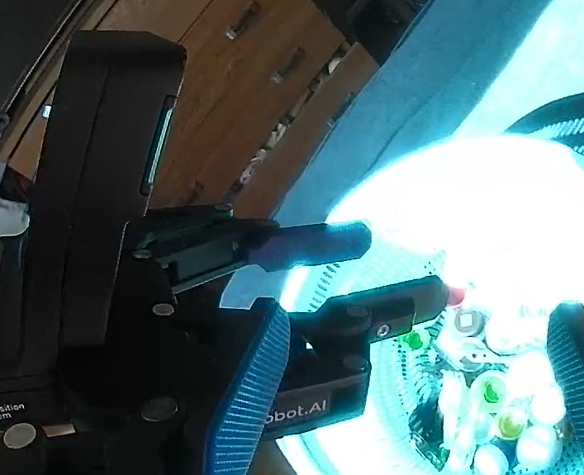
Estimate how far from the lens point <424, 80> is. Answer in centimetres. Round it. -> 65cm
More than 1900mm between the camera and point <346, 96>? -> no
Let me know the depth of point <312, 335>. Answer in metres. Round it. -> 0.15m
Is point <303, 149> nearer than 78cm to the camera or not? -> no
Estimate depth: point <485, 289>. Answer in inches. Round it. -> 18in
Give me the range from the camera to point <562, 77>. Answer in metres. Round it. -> 0.51m
